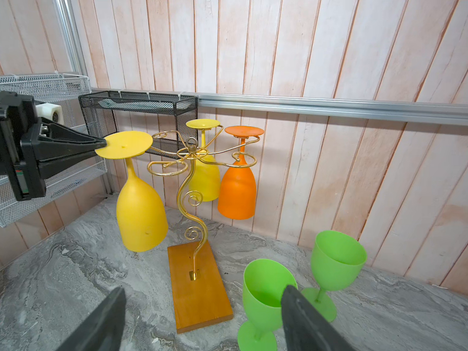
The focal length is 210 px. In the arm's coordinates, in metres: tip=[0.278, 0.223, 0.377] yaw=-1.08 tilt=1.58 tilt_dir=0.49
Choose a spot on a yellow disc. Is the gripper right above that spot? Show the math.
Yellow disc: at (128, 143)
Where the gripper would land: below the image
Gap right in the image ≈ -0.107 m
Gap up in the image ≈ 0.216 m
Image right, in the arm's axes = (cos(yaw), sin(yaw)) = (cos(-1.08), sin(-1.08)) = (0.471, -0.882)
Image up, in the arm's axes = (-sin(yaw), cos(yaw)) = (0.882, 0.471)
Move = gap right * image right + gap up * image up = -0.107 * (0.471, -0.882) + 0.216 * (0.882, 0.471) = (0.140, 0.196) m
Goal = tip + move = (0.278, 0.223) + (0.140, 0.196) = (0.418, 0.419) m
Length of the move = sqrt(0.140^2 + 0.196^2) = 0.241 m
Lined up (within 0.02 m)? 0.241 >= 0.02, so no
